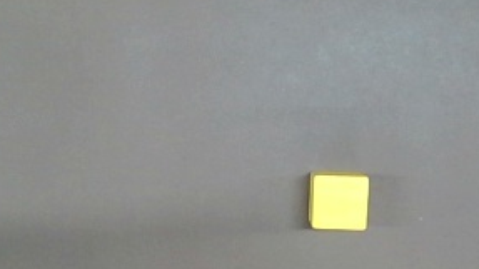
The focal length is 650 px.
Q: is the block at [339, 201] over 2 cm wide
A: yes
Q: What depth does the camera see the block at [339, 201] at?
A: About 59.0 cm from the camera.
